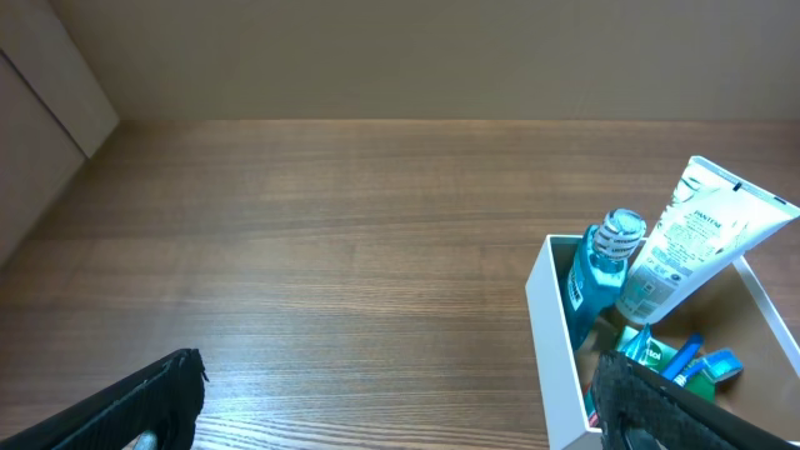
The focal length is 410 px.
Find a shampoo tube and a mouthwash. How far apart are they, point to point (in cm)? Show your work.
Shampoo tube: pixel (723, 214), depth ≈ 31.9 cm
Mouthwash: pixel (593, 285), depth ≈ 34.8 cm
Difference across the image ≈ 10.9 cm
Depth difference = 34.8 - 31.9 = 2.9 cm
Distance = √(difference across the image² + depth difference²) = √(10.9² + 2.9²) = 11.3 cm
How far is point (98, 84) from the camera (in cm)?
66.5
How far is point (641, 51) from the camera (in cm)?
59.8
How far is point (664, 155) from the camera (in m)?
0.633
